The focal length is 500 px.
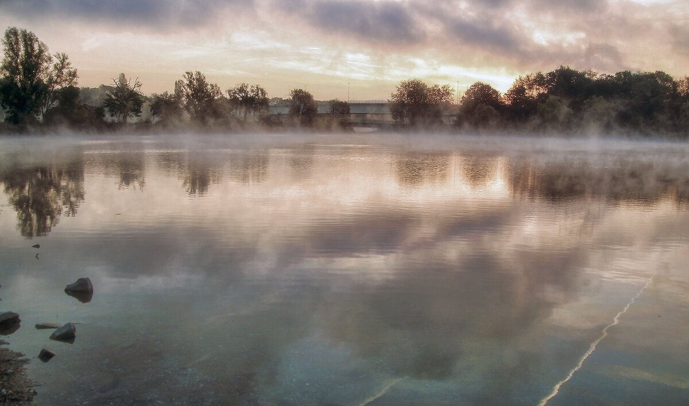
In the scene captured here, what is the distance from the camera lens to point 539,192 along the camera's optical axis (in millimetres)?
22938

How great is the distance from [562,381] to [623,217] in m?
13.0

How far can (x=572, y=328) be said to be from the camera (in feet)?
25.9

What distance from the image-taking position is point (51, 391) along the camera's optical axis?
5.82 m

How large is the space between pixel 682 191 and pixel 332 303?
76.1ft

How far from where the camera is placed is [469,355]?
6.98m

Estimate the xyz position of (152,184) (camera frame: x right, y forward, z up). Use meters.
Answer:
(-9.07, 23.83, 0.89)

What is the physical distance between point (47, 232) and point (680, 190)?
89.3 ft

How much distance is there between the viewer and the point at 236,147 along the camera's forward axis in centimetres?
5912

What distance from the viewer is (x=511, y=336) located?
7.57m

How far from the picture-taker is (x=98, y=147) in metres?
54.2

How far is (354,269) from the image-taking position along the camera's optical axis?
34.8ft

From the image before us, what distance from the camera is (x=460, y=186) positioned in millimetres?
24344

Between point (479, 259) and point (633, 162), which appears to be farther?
point (633, 162)

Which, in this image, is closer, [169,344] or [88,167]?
[169,344]

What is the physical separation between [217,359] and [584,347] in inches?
204

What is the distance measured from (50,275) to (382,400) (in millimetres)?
7416

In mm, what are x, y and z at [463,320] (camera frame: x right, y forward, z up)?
(1904, 8102, -1881)

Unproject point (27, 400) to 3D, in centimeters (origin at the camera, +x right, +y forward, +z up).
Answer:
(-353, 562, -220)

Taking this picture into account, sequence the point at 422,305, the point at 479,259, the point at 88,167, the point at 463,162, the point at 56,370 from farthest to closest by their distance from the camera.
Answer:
1. the point at 463,162
2. the point at 88,167
3. the point at 479,259
4. the point at 422,305
5. the point at 56,370

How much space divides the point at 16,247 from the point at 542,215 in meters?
15.5

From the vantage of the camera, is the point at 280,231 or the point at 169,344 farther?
the point at 280,231

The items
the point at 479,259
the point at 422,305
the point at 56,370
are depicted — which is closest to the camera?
the point at 56,370
